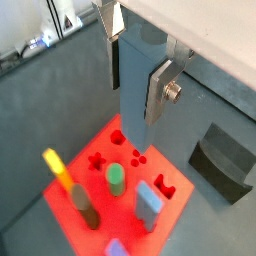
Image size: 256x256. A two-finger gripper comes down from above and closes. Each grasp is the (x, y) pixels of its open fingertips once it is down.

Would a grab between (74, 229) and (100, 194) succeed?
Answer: Yes

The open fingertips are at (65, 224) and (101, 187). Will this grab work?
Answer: Yes

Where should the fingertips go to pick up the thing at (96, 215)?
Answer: [[73, 219], [94, 192]]

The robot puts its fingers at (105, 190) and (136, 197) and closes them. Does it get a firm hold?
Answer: No

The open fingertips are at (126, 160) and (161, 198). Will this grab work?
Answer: No

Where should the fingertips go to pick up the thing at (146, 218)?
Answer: [[130, 201], [163, 208]]

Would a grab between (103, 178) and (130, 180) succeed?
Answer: Yes

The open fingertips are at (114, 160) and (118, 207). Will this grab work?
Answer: Yes

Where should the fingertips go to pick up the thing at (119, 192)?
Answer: [[102, 185], [129, 178]]

